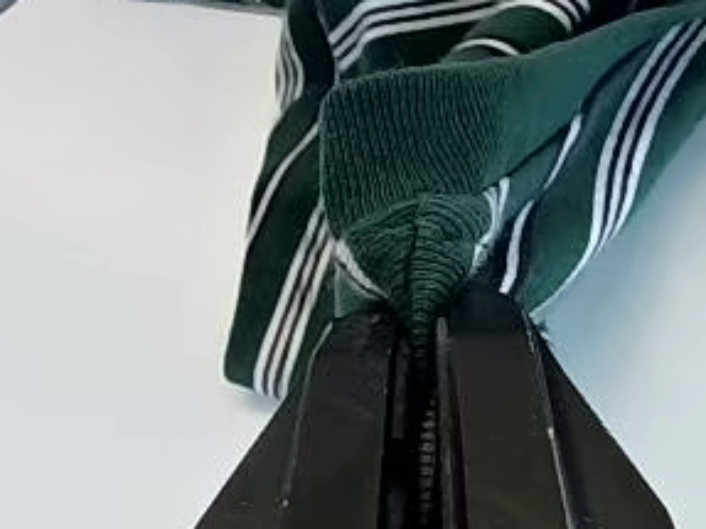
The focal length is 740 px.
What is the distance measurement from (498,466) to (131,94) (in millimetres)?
250

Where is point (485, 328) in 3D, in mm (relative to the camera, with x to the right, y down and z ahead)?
(14, 7, 76)

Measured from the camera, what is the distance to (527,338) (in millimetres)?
75

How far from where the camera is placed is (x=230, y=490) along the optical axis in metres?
0.06

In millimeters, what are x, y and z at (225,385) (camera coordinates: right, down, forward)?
(-35, 33, 205)

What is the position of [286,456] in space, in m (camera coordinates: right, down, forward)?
(-0.006, 0.017, 0.066)

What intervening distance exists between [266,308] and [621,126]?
9.3 cm

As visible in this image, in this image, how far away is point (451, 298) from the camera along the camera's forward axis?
85mm

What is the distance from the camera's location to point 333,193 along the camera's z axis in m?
0.10

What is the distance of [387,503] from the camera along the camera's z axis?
0.202 ft

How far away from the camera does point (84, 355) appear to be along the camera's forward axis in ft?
0.72

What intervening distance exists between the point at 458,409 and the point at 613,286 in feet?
0.44

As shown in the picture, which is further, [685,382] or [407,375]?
[685,382]

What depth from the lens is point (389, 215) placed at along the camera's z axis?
0.314ft

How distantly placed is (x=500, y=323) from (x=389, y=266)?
0.02 metres

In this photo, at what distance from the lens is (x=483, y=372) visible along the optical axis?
0.07 m

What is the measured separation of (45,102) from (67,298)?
9.5cm

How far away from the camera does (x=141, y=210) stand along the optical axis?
24.6 centimetres

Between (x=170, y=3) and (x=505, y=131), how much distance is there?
0.779 ft

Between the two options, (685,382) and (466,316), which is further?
(685,382)
